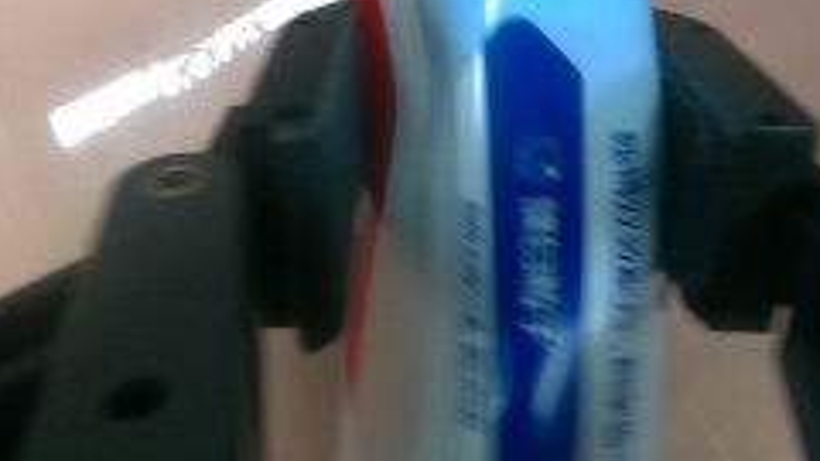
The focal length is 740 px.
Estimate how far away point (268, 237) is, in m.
0.083
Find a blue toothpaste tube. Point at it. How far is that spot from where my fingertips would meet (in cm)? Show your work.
Where the fingertips would meet: pixel (477, 104), depth ≈ 10.8 cm
Blue toothpaste tube: pixel (500, 418), depth ≈ 9.0 cm
Forward = object depth - fingertip depth = 9.0 - 10.8 = -1.8 cm
Right of the fingertips ≈ 0.2 cm
Down from the fingertips ≈ 3.9 cm
Total distance = √(forward² + right² + down²) = √((-1.8)² + 0.2² + 3.9²) = 4.3 cm
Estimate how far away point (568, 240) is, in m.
0.088
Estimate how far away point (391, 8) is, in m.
0.098
